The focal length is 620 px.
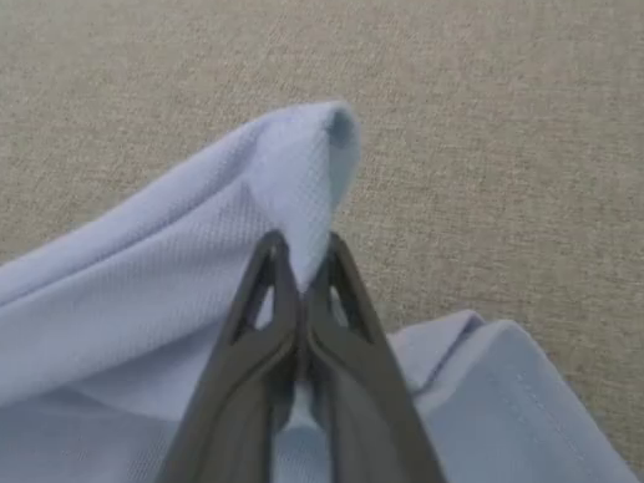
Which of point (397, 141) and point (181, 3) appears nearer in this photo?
point (397, 141)

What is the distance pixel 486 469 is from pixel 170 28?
0.248m

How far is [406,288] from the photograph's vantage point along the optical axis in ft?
0.667

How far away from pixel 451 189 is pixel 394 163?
2.4 centimetres

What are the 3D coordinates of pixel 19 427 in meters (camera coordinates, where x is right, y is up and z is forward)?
(-0.086, -0.053, 0.179)

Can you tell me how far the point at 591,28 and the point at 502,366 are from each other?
168mm

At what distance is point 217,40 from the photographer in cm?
29.3

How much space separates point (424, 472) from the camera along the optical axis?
0.064 m

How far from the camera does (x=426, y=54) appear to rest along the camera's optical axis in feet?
0.870

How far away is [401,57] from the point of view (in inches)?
10.49

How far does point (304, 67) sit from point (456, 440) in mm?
170

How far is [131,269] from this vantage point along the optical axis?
114 millimetres

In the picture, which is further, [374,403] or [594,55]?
[594,55]

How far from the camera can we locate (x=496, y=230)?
0.210 m

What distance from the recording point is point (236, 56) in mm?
282

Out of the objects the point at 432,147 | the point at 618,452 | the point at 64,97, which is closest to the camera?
the point at 618,452

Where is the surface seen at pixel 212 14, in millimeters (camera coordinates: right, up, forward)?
(-57, 118, 307)
